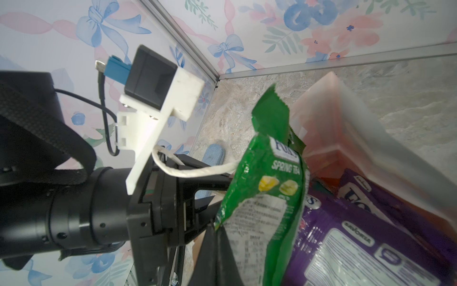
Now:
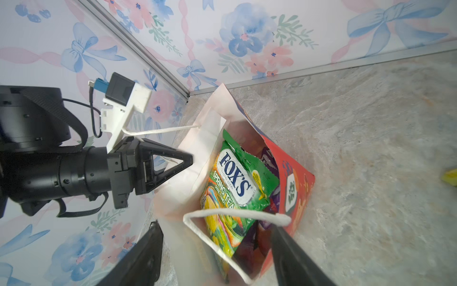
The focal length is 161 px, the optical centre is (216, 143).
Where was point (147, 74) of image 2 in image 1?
[174, 52]
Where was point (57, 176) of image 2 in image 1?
[47, 226]
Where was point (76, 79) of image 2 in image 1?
[93, 56]
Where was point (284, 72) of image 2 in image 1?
[357, 54]
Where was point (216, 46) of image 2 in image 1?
[265, 16]
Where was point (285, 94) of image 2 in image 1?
[359, 86]
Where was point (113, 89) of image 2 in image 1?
[138, 79]
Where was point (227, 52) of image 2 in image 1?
[279, 24]
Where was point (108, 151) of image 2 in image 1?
[130, 193]
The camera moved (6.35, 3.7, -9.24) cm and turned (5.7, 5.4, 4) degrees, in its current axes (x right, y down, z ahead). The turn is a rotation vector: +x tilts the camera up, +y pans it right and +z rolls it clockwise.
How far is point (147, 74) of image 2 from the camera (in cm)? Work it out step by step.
Same point in image 1: (174, 52)
Lens distortion: small, but non-square pixels can throw off triangulation
Depth by eye ≈ 67.0 cm
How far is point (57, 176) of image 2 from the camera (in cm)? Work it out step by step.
Same point in image 1: (47, 226)
Lens distortion: small, but non-square pixels can throw off triangulation
Depth by eye ≈ 18.4 cm
